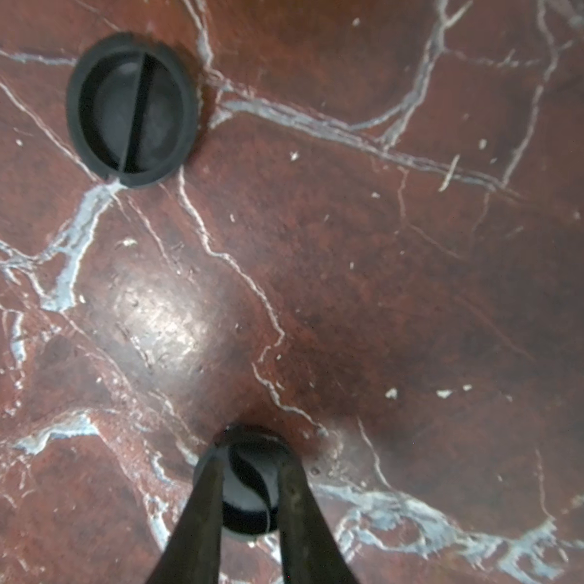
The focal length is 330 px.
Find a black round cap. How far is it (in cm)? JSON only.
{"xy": [131, 100], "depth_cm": 8.9}
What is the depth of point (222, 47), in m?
0.09
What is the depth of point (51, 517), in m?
0.12
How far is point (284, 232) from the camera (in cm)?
9.5
